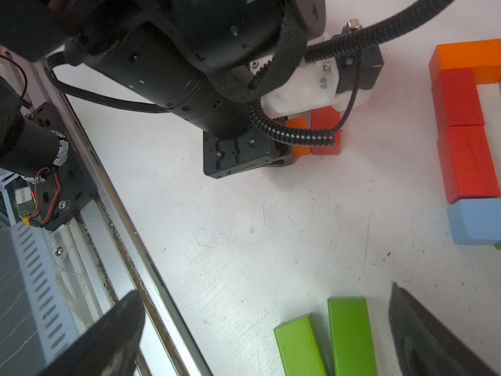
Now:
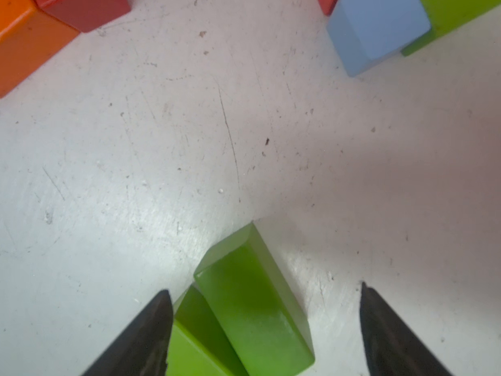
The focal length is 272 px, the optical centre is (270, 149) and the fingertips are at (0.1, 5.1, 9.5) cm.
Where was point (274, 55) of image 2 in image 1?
[409, 209]
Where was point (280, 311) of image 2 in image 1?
[366, 354]
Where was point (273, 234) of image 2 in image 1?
[375, 311]
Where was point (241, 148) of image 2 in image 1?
[371, 249]
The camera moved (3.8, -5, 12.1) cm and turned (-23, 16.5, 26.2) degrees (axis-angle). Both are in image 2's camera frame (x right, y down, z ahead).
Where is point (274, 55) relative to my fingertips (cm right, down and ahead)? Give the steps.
In image 1: (409, 209)
Lens distortion: small
Corrected for the turn = (409, 209) rotated by (23, -16.5, -26.2) degrees = (312, 54)
Parallax in x = 312 − 274 = 38 px
Pixels from centre = 312 − 270 = 42 px
Depth = (focal length × move right − pixels from centre × move ahead) / parallax = (272 × 3.8 − 42 × 12.1) / 38 = (1033.6 − 508.2) / 38 = 525.4 / 38 = 13.8 cm
Right of the camera ≈ 0.2 cm
Down from the camera ≈ -4.4 cm
Offset = (right, down, depth) − fingertips = (0.2, -4.4, 13.8) − (0.1, 5.1, 9.5) = (0.1, -9.5, 4.3) cm
Between the fingers? no
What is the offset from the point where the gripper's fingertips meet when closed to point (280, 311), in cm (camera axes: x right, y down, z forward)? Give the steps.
In image 1: (366, 354)
Lens distortion: small
Corrected for the turn = (366, 354) rotated by (23, -16.5, -26.2) degrees = (318, 179)
Parallax in y = 179 − 311 = -132 px
Pixels from centre = 179 − 149 = 30 px
Depth = (focal length × move down − pixels from centre × move ahead) / parallax = (272 × (-5) − 30 × 12.1) / (-132) = (-1360 − 363) / (-132) = -1723 / (-132) = 13.1 cm
Right of the camera ≈ 0.5 cm
Down from the camera ≈ 7.3 cm
Offset = (right, down, depth) − fingertips = (0.5, 7.3, 13.1) − (0.1, 5.1, 9.5) = (0.4, 2.2, 3.6) cm
Between the fingers? no
